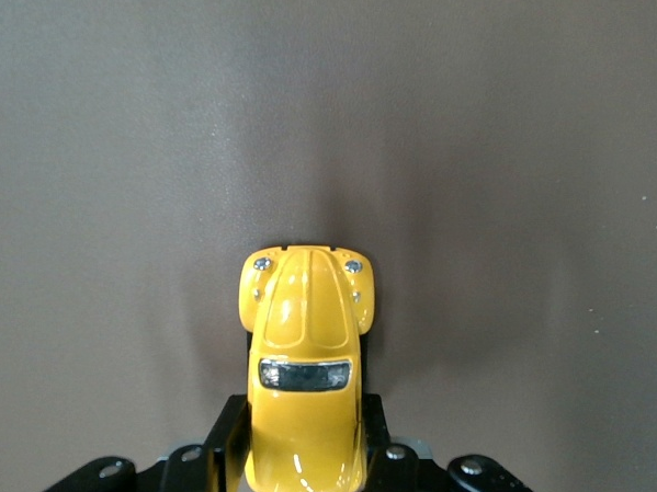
Question: What is the distance between the camera and the surface at [158, 393]?
Answer: 16.8 cm or so.

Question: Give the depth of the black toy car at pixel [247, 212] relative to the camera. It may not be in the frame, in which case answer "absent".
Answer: absent

Question: The brown tabletop at pixel [502, 153] is how far from the camera? It may not be in the frame, in which case answer "absent".
Answer: The camera is 15.2 cm from the brown tabletop at pixel [502, 153].

Question: Which is nearer to us in this shot, the car or the surface at [207, 164]? It may not be in the frame, in which case answer "absent".
Answer: I'd say the car.

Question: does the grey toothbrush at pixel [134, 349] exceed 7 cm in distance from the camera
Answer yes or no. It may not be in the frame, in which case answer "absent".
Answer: absent

